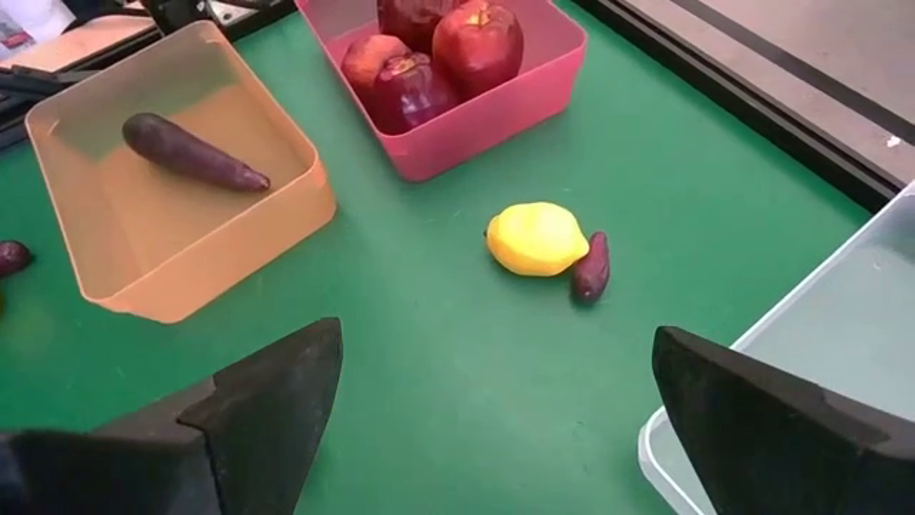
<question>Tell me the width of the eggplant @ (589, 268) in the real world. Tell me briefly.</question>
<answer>The real-world width of the eggplant @ (589, 268) is close to 1.0 in.</answer>
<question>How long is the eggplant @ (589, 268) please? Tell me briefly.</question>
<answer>The actual length of the eggplant @ (589, 268) is close to 1.9 in.</answer>
